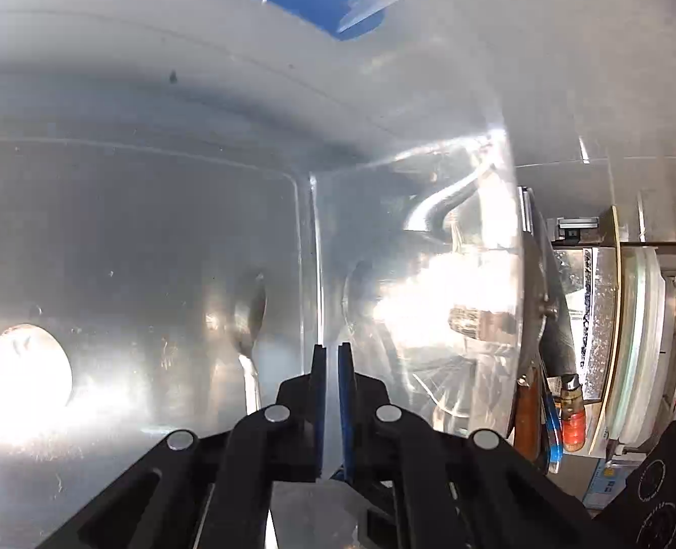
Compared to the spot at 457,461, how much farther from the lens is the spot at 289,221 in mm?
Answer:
163 mm
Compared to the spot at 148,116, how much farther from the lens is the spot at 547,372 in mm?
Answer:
190 mm
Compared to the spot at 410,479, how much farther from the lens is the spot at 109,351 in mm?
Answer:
78 mm
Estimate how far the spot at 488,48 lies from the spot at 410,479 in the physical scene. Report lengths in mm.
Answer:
174 mm
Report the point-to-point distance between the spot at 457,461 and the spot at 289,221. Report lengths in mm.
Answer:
195 mm
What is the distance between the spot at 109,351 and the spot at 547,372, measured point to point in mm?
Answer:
453 mm
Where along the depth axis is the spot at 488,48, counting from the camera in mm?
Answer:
111 mm
